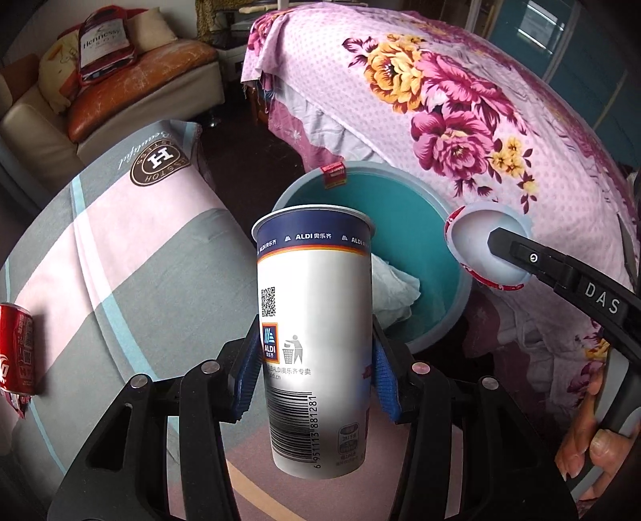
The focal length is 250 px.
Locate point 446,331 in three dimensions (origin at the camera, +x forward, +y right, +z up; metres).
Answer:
(0.210, 0.131, -0.070)

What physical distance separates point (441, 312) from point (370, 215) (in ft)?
0.59

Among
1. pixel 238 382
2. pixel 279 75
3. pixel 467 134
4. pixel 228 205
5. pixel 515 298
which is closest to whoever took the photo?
pixel 238 382

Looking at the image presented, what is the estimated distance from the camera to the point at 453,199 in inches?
12.60

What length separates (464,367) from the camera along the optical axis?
1.561ft

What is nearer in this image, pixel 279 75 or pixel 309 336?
pixel 309 336

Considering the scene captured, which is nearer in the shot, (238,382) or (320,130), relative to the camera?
(238,382)

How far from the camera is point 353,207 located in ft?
1.14

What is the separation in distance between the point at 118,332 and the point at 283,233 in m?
0.17

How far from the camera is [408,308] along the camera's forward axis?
0.33 meters

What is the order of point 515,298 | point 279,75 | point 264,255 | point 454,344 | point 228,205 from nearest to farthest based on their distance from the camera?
point 264,255 < point 515,298 < point 279,75 < point 454,344 < point 228,205

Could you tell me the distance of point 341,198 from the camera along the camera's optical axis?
328mm

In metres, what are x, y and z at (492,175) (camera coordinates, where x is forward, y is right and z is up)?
(0.247, 0.238, 0.113)

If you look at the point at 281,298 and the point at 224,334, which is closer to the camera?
the point at 281,298

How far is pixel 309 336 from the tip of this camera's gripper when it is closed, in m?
0.05

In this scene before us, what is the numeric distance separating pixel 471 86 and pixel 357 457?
0.40m

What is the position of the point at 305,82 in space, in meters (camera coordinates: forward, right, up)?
(0.383, -0.016, 0.342)

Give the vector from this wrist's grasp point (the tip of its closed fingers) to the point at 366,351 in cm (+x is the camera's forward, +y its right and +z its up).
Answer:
(-4.0, 2.1, -0.1)

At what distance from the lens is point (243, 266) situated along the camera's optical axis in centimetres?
17.4

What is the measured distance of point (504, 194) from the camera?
0.25 metres

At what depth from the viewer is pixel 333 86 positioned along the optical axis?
1.149 ft

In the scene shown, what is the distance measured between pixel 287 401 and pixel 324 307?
0.04 metres

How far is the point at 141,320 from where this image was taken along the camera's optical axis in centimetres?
14.9

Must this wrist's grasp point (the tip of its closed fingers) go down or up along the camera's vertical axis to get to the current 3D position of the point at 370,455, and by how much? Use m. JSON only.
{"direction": "down", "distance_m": 0.095}

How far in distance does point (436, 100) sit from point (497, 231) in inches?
9.25

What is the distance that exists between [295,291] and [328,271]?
14 mm

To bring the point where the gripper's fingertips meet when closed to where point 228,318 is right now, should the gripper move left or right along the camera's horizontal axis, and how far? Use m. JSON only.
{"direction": "left", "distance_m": 0.058}
